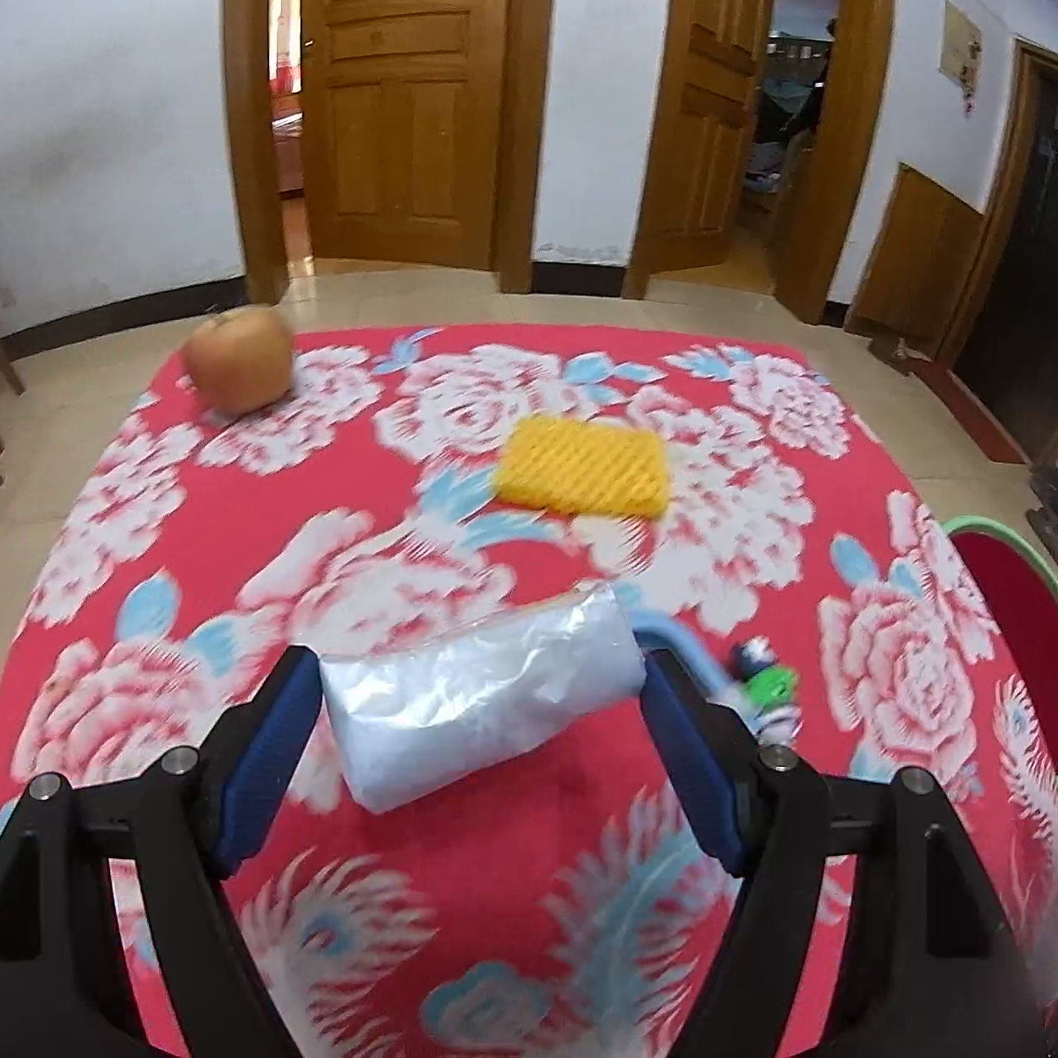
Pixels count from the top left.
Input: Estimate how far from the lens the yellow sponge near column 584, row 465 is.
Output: around 24.7 cm
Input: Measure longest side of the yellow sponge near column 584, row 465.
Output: around 8.5 cm
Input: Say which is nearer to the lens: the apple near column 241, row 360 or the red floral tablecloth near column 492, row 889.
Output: the red floral tablecloth
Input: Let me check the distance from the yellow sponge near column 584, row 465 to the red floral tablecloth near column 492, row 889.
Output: around 18.7 cm
